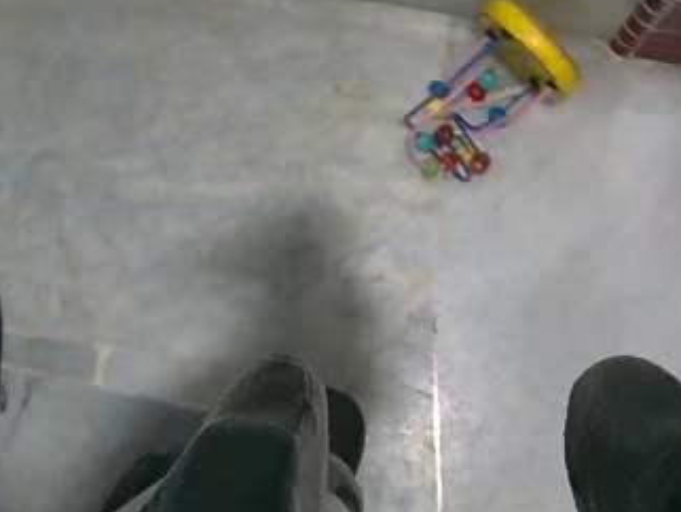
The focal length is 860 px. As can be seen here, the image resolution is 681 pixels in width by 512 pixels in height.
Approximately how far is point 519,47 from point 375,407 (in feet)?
0.905

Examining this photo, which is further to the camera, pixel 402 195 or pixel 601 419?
pixel 402 195

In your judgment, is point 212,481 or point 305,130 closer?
point 212,481

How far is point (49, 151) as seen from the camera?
2.205 ft

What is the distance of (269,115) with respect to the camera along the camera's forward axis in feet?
2.188

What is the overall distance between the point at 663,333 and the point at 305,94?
325 mm

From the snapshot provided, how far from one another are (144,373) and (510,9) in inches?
14.46

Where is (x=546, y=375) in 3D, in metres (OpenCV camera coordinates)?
(0.155, 0.090, 0.635)

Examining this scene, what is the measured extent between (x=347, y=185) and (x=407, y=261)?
0.073 meters

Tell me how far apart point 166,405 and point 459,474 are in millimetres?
228

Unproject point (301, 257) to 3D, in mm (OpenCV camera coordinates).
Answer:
(-29, 2, 654)

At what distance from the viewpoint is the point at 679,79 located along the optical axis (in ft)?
2.139

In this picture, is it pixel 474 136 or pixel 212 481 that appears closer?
pixel 212 481

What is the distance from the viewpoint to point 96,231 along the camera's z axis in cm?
66.3

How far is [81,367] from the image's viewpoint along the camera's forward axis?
2.135 feet

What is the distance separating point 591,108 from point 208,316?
32.8 cm

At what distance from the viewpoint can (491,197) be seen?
650 millimetres

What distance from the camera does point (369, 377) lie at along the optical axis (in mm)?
641

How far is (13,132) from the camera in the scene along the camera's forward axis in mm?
675

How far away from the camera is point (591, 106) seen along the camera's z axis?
653mm

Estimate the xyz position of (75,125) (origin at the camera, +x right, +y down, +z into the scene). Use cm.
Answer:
(-20.2, -9.7, 67.3)
